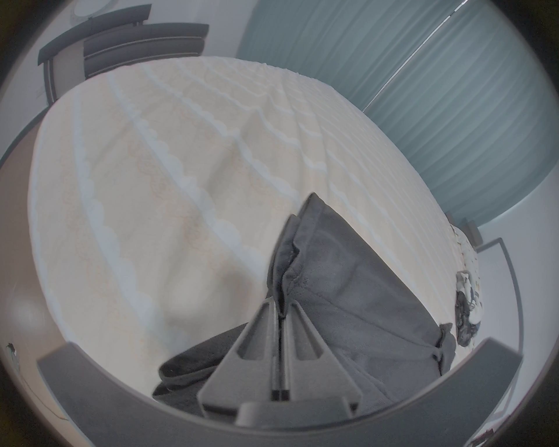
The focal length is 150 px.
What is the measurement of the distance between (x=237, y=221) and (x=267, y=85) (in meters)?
0.384

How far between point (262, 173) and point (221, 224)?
72mm

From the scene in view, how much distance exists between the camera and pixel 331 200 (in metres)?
0.180

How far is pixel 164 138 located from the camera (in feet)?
0.392

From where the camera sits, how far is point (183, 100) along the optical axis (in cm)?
15.7

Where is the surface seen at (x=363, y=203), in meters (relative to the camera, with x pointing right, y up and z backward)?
(0.131, 0.031, -0.215)

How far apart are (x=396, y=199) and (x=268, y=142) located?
31.7cm

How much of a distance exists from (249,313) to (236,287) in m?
0.020

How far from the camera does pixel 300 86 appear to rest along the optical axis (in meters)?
0.424

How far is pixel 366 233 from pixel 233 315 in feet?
0.605

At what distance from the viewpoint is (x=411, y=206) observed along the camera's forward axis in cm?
34.7

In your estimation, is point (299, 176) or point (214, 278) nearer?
point (214, 278)

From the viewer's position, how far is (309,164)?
0.193 metres

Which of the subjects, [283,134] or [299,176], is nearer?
[299,176]

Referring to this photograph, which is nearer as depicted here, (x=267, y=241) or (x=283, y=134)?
(x=267, y=241)

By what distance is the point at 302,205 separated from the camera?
0.152 metres

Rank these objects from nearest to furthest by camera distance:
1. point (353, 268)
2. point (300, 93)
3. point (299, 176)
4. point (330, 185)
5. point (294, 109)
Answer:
point (353, 268) < point (299, 176) < point (330, 185) < point (294, 109) < point (300, 93)

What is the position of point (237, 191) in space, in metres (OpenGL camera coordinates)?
(-0.037, 0.029, -0.131)

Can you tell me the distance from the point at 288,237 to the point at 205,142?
0.130m

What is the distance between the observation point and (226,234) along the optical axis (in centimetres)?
11.1

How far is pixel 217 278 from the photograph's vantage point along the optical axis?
0.095m

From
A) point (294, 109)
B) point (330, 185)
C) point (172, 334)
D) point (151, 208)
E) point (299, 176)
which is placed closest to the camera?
point (172, 334)

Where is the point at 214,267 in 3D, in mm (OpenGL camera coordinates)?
(-45, -30, -97)
